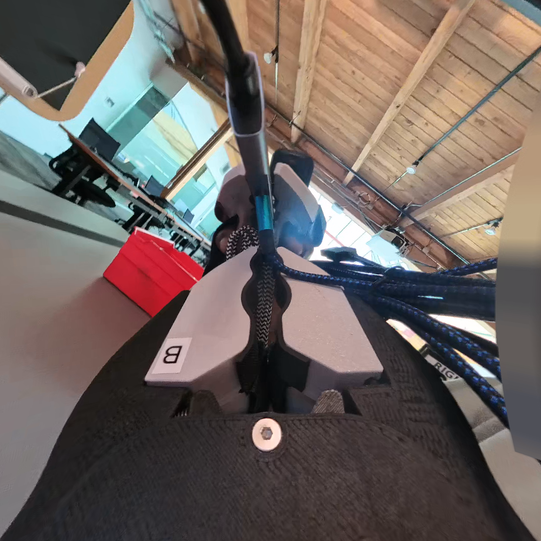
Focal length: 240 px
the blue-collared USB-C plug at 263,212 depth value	0.11 m
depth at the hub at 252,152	0.09 m
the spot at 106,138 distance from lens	2.65 m
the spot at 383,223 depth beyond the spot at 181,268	3.99 m
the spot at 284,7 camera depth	2.83 m
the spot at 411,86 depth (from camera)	2.29 m
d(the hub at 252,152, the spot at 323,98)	4.28 m
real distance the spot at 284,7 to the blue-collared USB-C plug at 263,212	4.10 m
